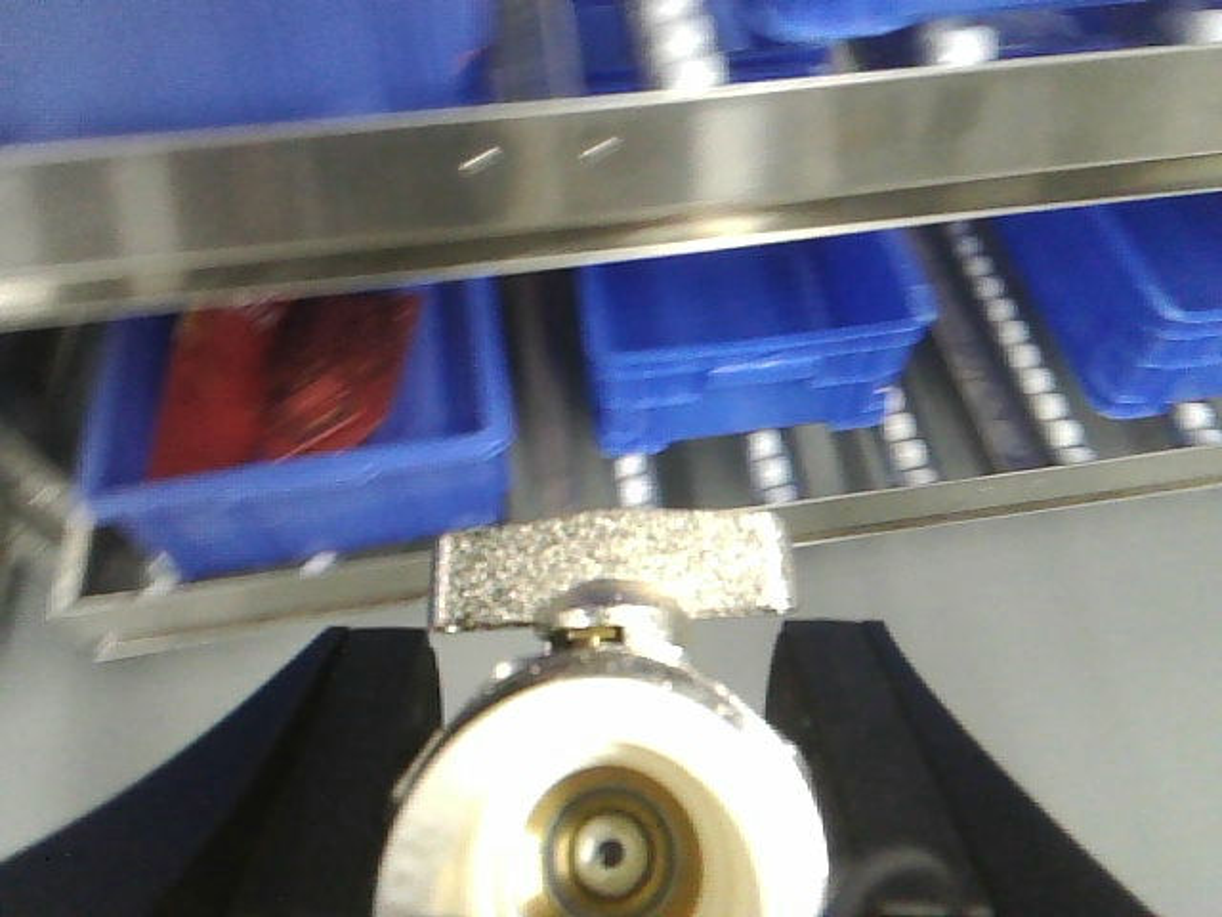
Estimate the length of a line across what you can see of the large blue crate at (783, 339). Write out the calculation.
Actual span ~ 31.0 cm
Opposite edges: (590, 363), (930, 321)
Span in pixels = sqrt((930 - 590)**2 + (363 - 321)**2) = 343 px
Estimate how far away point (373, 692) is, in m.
0.105
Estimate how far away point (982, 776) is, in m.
0.089
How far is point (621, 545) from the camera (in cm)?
12.8
